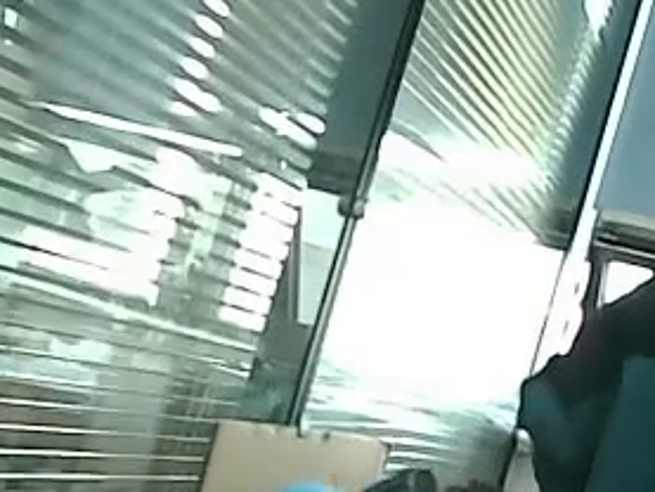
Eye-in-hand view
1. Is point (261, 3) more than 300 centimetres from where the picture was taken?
No.
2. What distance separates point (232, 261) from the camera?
122.0 centimetres.
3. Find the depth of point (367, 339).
147.9 centimetres.
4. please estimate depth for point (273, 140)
124.3 centimetres.
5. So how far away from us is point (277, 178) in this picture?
126.3 centimetres.
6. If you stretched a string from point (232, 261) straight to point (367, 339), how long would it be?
32.2 centimetres.
